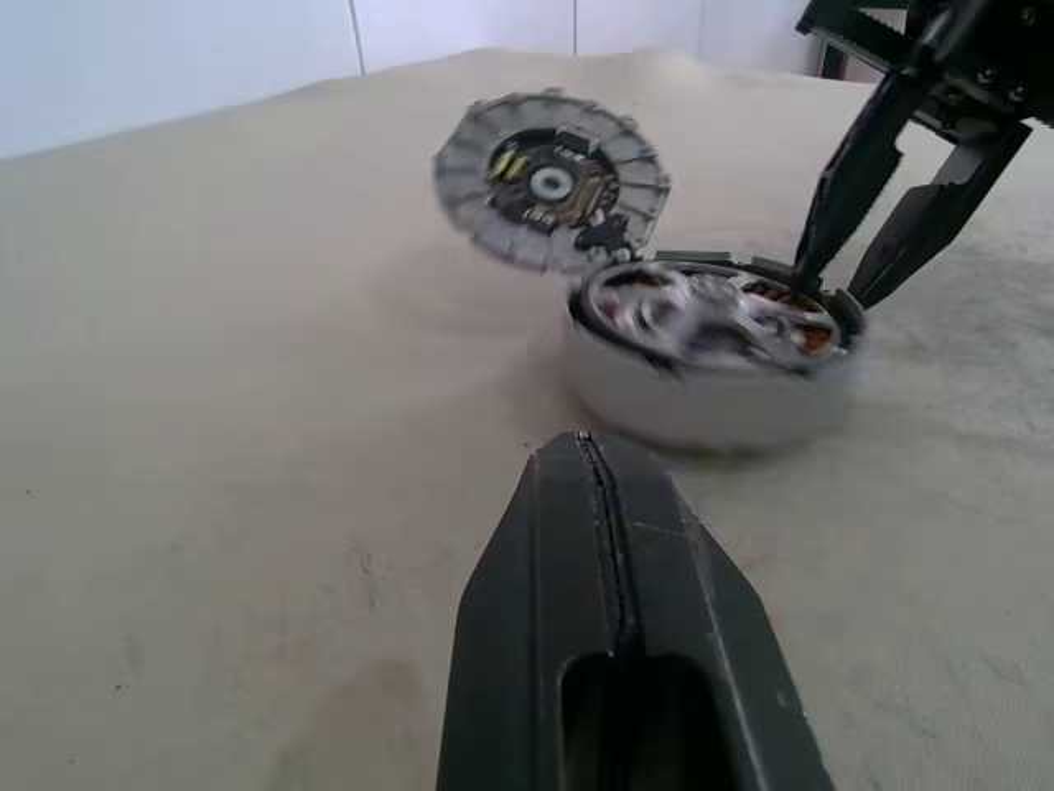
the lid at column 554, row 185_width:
7.5 centimetres.
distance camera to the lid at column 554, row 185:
21.8 centimetres.
